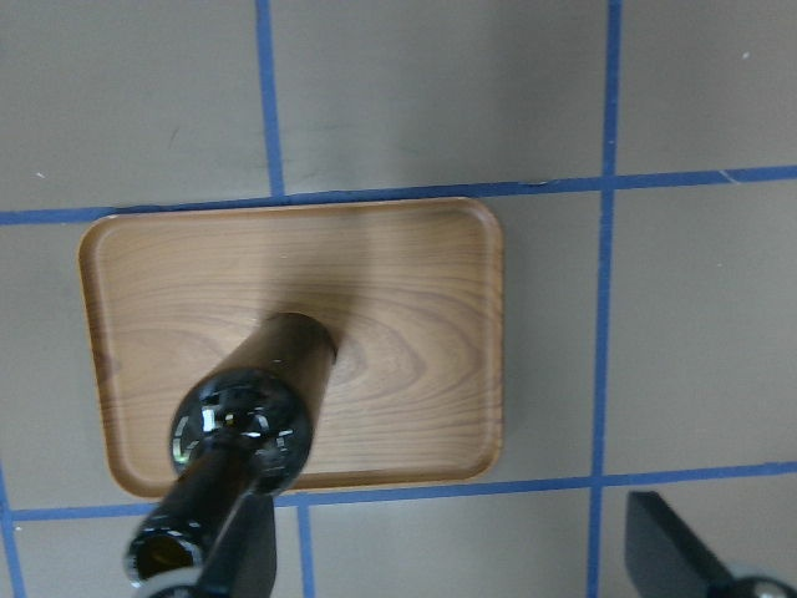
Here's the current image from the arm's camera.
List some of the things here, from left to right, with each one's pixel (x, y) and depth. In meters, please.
brown glass bottle: [247, 426], 0.276 m
wooden tray: [409, 293], 0.443 m

